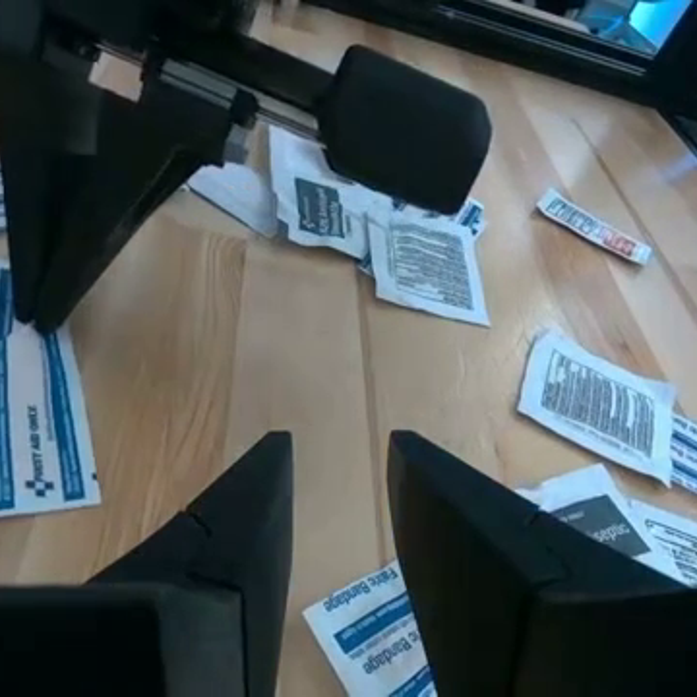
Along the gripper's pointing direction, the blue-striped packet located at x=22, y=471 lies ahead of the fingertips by 3.9 cm.
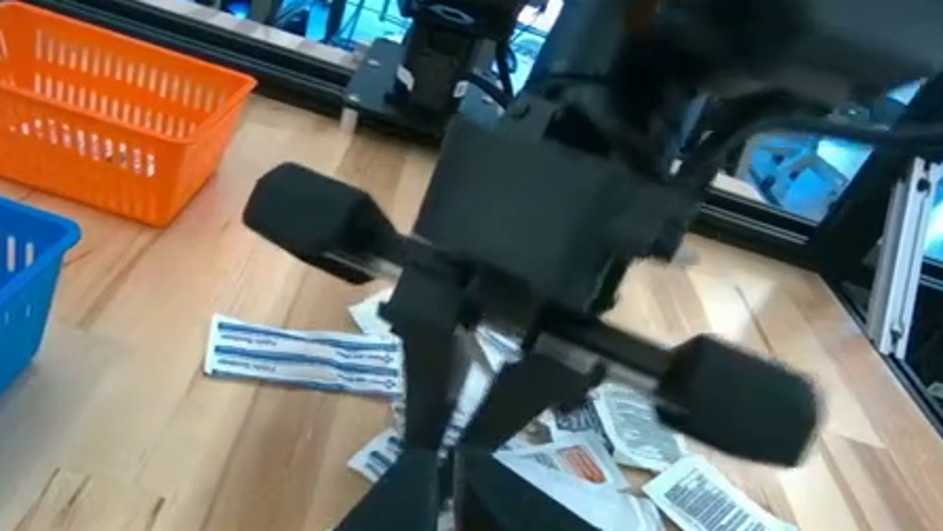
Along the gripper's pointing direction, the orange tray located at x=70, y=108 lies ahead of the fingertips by 24.8 cm.
